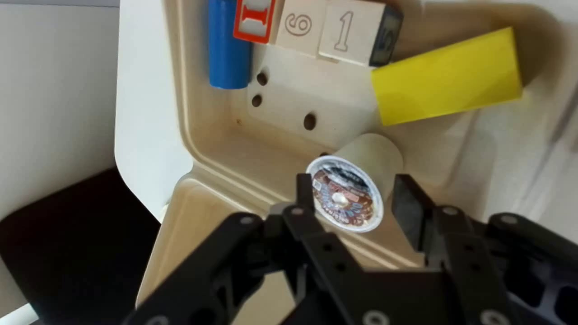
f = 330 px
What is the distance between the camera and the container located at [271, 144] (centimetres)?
About 26.9 centimetres

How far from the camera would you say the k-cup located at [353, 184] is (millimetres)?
About 182 millimetres

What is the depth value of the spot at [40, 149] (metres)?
About 0.832 metres

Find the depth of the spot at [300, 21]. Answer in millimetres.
About 182 millimetres

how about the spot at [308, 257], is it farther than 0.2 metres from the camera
No

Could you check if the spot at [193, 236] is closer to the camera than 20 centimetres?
No

